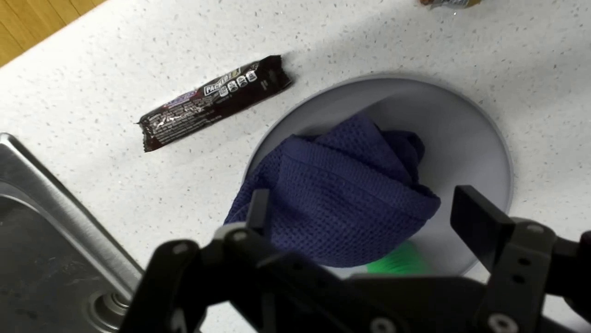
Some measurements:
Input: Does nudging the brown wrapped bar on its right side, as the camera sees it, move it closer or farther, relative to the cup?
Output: Farther.
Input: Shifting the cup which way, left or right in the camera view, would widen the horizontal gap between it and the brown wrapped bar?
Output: Right.
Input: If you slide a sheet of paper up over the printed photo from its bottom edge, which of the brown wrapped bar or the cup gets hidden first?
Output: The cup.
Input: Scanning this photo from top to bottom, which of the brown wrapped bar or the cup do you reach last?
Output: The cup.
